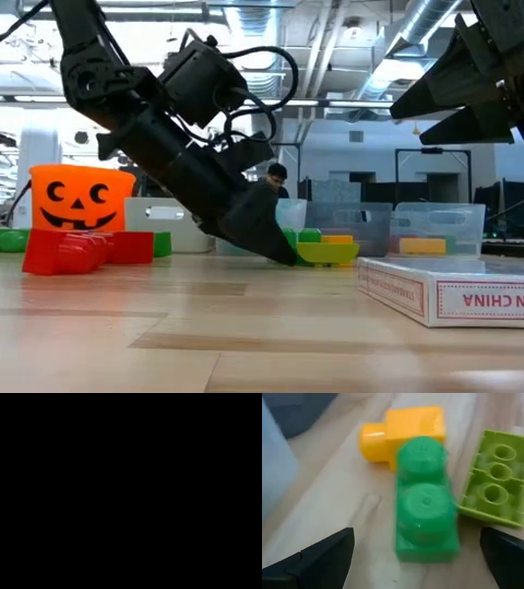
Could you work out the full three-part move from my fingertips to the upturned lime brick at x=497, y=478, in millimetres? 45 millimeters right, 31 millimeters up and 14 millimeters forward
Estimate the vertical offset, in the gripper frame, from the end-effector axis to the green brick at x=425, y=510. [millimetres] 24 millimeters up
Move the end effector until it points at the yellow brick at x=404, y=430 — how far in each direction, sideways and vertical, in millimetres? 9 millimeters left and 56 millimeters up
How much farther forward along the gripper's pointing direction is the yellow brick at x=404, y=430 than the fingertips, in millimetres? approx. 33 millimeters
